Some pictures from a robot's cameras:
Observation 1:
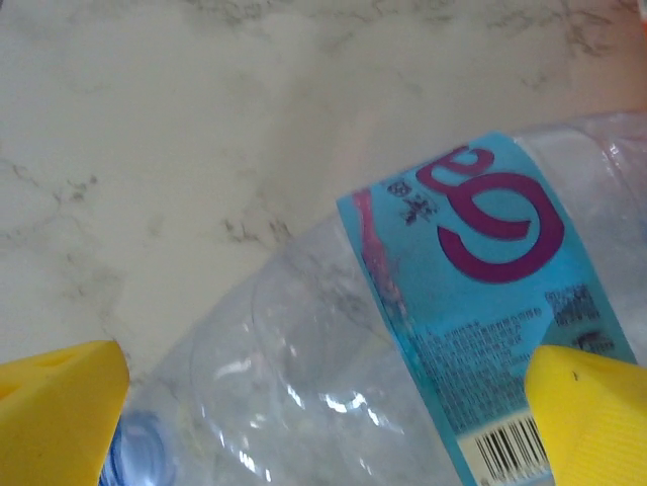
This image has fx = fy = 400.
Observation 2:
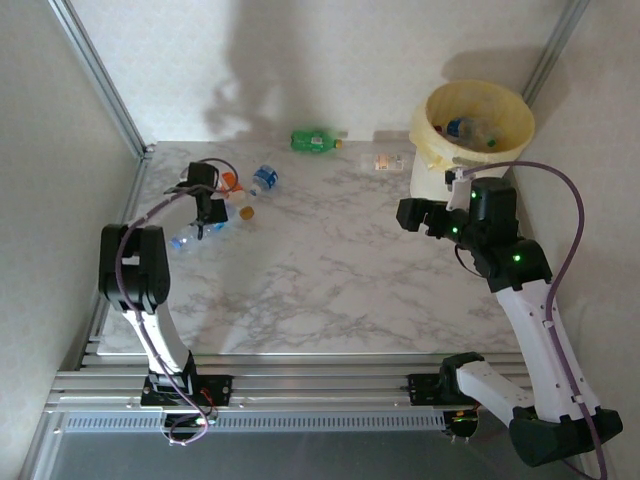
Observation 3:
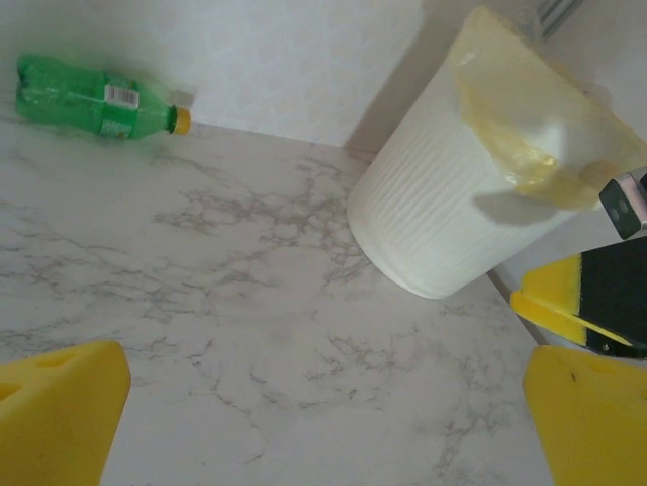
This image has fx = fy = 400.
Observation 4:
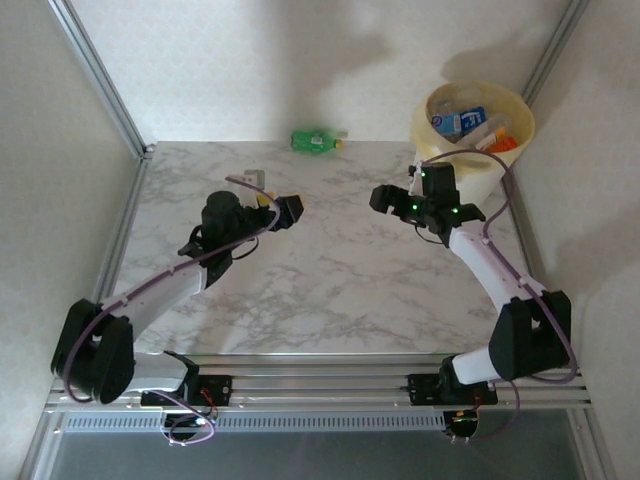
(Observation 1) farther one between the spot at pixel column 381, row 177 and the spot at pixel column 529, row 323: the spot at pixel column 381, row 177
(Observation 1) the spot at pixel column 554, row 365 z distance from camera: 3.3 inches
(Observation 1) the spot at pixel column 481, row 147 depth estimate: 4.0 inches
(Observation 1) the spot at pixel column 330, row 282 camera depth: 5.7 inches
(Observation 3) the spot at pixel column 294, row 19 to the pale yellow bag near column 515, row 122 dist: 11.1 inches
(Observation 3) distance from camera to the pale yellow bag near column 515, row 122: 14.5 inches
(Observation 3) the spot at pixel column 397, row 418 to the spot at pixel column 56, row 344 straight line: 12.2 inches
